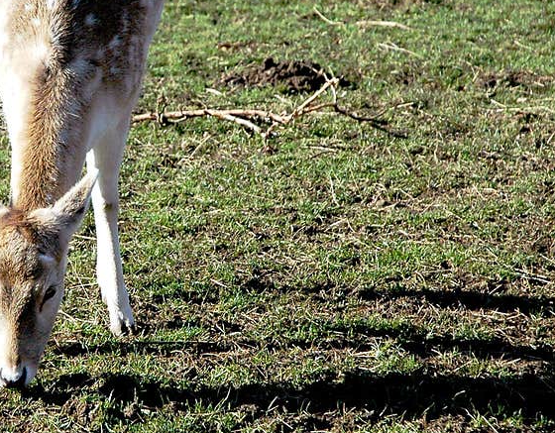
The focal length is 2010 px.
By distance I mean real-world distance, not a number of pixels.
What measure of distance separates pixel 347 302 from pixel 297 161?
11.3ft

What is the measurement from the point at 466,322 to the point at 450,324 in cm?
9

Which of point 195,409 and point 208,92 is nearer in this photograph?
point 195,409

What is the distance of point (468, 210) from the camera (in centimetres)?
1337

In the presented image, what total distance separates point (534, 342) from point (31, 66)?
3.05 meters

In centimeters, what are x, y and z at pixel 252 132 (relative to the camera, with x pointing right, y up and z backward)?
(-20, 65, -1554)

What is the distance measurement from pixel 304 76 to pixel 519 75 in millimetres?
1888

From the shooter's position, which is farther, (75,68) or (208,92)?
(208,92)

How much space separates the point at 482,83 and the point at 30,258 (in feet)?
30.6

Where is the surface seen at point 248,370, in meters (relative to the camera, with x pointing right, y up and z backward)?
(-0.15, -0.78, -10.19)

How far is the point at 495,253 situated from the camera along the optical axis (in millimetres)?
12398

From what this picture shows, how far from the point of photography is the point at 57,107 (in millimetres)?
9512

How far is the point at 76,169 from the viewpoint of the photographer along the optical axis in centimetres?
960

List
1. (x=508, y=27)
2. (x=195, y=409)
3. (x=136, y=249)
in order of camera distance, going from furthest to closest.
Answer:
(x=508, y=27), (x=136, y=249), (x=195, y=409)

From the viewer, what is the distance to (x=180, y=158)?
48.6 ft

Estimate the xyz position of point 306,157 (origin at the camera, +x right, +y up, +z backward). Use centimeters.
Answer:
(22, 44, -1485)

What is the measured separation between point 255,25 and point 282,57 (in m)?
1.59

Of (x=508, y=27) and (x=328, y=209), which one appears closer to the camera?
(x=328, y=209)

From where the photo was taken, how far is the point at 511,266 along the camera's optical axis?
39.8 feet

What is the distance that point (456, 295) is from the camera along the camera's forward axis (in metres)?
11.5

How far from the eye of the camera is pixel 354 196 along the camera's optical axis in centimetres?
1379

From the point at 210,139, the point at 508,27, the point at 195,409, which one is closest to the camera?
the point at 195,409

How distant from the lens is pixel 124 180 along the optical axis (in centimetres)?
1418
